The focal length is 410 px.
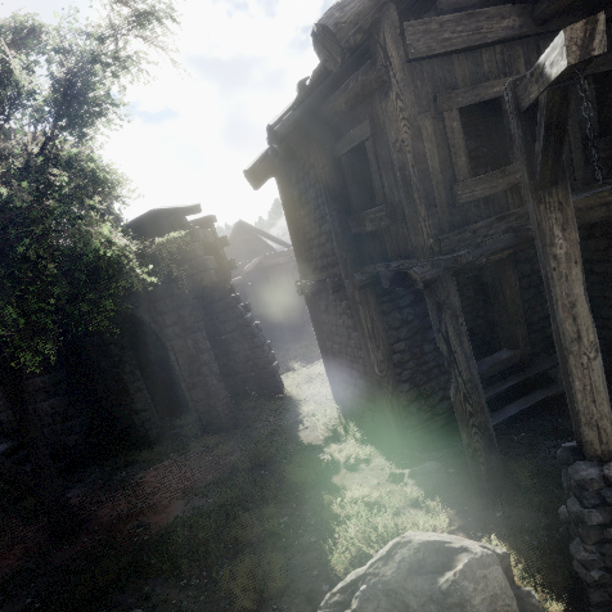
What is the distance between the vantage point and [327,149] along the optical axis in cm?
748

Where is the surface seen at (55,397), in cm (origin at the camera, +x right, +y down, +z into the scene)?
(-786, 292, 1262)

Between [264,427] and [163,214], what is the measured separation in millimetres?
6601

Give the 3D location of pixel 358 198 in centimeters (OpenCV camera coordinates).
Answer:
(89, -181, 724)

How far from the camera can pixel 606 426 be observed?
152 inches

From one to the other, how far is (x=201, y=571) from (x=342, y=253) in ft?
19.1

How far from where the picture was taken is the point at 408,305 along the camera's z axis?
8.15 metres

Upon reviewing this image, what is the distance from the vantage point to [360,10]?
5209 mm

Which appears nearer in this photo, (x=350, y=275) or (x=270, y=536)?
(x=270, y=536)

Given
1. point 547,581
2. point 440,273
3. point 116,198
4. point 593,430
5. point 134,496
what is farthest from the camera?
point 116,198

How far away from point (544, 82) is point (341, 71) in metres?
4.95

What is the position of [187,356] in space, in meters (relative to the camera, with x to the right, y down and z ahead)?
(-3.61, 1.58, 12.32)

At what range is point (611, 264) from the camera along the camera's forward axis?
829 cm

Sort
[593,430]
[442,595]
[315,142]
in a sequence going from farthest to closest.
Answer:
[315,142]
[593,430]
[442,595]

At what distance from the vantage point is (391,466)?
24.9 ft

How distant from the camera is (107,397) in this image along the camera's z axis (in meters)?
13.5

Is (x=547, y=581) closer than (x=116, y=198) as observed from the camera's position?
Yes

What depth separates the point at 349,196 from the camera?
749 cm

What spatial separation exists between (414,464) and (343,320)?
10.5 feet

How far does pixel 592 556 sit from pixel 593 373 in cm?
186

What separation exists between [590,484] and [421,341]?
451 cm

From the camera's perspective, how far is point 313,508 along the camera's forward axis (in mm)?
6949

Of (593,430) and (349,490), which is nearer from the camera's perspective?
(593,430)
